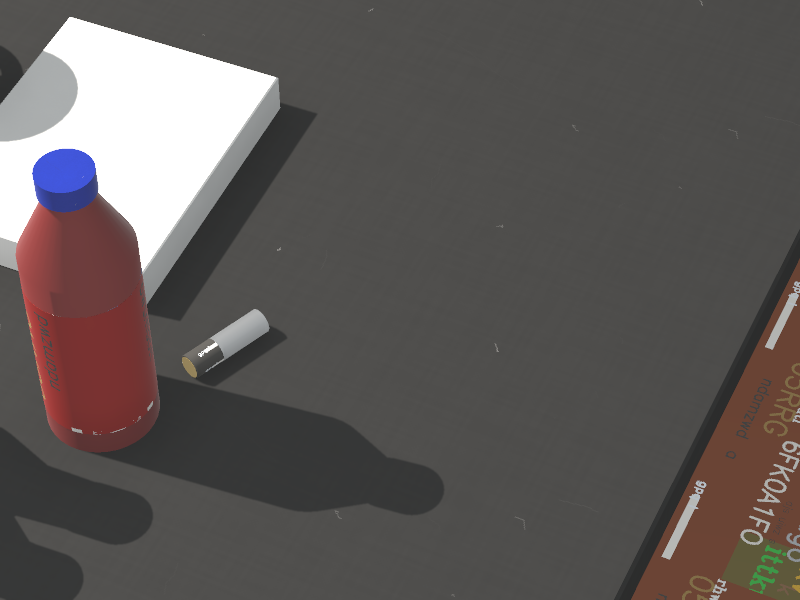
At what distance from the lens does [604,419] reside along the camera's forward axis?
4.029 ft

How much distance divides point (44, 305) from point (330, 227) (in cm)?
23.4

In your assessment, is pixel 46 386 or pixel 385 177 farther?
pixel 385 177

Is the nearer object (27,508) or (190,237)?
(27,508)

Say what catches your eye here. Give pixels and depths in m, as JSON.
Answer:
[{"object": "box", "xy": [133, 132], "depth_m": 1.340}]

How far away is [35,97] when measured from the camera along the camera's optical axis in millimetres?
1360

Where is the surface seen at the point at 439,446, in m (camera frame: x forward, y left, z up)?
(1.217, -0.021, -0.076)

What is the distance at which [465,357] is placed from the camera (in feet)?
4.126

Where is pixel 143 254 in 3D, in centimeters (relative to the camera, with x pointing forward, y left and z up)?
(127.6, 14.0, 2.5)

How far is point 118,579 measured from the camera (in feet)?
3.815

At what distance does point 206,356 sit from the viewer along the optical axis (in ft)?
4.079

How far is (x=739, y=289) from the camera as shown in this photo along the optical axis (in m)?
1.289

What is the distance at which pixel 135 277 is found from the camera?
1147 mm

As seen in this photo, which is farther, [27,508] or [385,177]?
[385,177]

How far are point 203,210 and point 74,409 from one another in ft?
0.579

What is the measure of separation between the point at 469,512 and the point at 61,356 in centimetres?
22.1

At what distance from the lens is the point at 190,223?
130.9 cm

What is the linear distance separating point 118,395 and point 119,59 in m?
0.273
